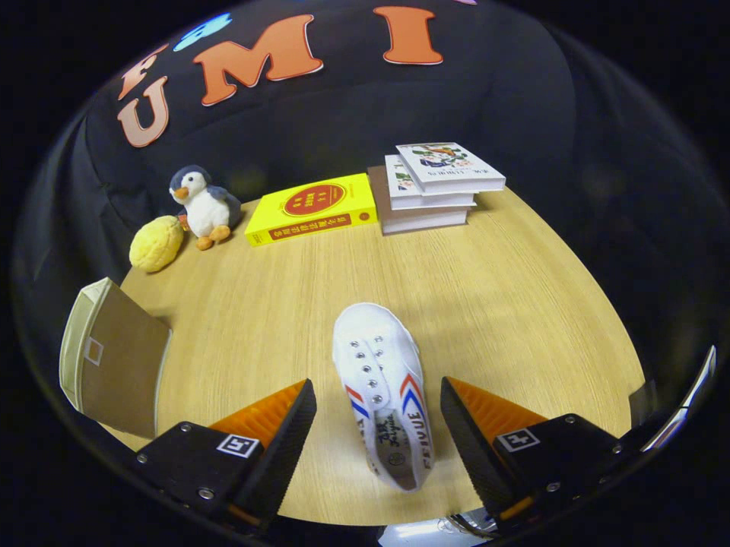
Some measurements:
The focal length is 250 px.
range the surface at (326, 352) to the white shoe at (382, 387) = 11.1 cm.
range the surface at (398, 422) to the wooden table at (503, 305) = 22.4 cm.
range the surface at (522, 336) to the surface at (470, 420) = 22.5 cm.
range the surface at (392, 420) to the surface at (445, 191) = 37.6 cm.
depth at the white shoe at (382, 387) = 18.9 cm.
farther target (the surface at (470, 420), the wooden table at (503, 305)) = The wooden table at (503, 305).
distance from camera to the surface at (522, 336) = 25.4 cm.
nearer item, the surface at (326, 352) vs the surface at (506, 263) = The surface at (326, 352).
